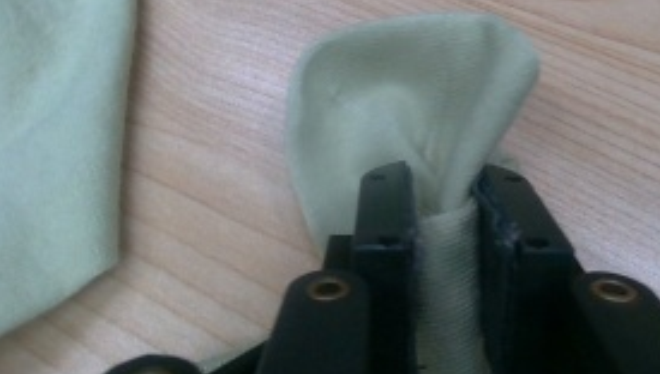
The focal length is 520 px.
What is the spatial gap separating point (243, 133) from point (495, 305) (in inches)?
2.94

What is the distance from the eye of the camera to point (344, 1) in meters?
0.140

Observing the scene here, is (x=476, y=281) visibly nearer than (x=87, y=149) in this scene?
Yes

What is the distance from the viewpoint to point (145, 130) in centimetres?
12.9

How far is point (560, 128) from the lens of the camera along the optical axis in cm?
12.1

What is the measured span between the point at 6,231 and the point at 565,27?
13.8 centimetres

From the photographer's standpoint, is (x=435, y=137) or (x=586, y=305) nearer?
(x=586, y=305)

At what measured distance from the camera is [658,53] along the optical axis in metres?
0.126

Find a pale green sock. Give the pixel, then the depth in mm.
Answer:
(418, 104), 99 mm

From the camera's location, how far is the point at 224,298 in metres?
0.113

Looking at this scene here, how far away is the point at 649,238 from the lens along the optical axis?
0.110 m

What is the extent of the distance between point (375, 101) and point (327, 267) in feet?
0.117

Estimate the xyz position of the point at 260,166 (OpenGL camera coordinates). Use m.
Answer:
(-0.016, 0.005, -0.124)

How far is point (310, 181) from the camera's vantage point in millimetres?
101

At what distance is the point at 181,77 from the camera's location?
13.4 cm

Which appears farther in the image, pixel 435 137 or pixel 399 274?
pixel 435 137

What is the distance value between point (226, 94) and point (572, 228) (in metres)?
0.088

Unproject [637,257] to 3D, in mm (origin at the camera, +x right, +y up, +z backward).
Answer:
(68, -16, -108)
